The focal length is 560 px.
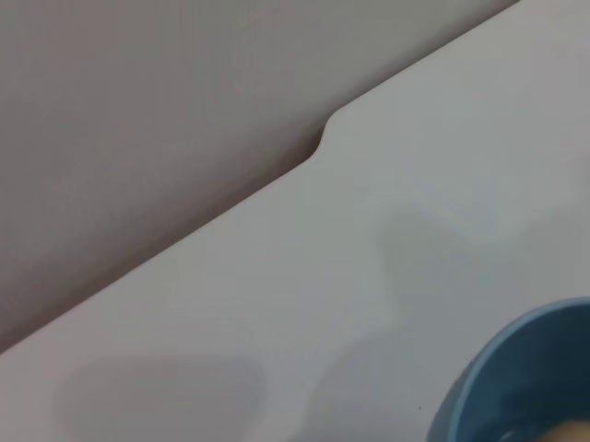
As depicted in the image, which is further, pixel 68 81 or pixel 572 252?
pixel 572 252

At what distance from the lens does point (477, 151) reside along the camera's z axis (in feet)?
1.392

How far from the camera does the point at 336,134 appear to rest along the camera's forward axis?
427 mm

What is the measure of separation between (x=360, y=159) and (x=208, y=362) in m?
0.189

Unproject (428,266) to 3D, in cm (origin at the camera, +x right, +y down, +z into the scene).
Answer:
(8.8, 2.7, 35.5)

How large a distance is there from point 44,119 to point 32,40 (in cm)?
4.2

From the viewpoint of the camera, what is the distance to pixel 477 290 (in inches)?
13.64

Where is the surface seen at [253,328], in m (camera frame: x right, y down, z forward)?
(-0.020, 0.060, 0.320)

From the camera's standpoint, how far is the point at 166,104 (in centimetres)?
32.2

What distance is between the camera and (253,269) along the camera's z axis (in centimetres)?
34.5

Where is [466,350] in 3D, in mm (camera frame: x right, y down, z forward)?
(100, 72, 321)

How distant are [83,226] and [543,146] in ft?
1.103

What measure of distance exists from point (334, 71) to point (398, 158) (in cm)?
8.2

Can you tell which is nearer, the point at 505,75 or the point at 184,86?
the point at 184,86

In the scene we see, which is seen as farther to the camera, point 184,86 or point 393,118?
point 393,118

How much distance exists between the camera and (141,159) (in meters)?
0.337

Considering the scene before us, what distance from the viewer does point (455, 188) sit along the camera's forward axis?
1.309 feet

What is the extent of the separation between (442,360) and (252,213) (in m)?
0.150

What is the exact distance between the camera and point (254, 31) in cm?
33.6

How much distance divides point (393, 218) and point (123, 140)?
0.179 m

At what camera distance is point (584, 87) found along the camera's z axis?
1.589 feet
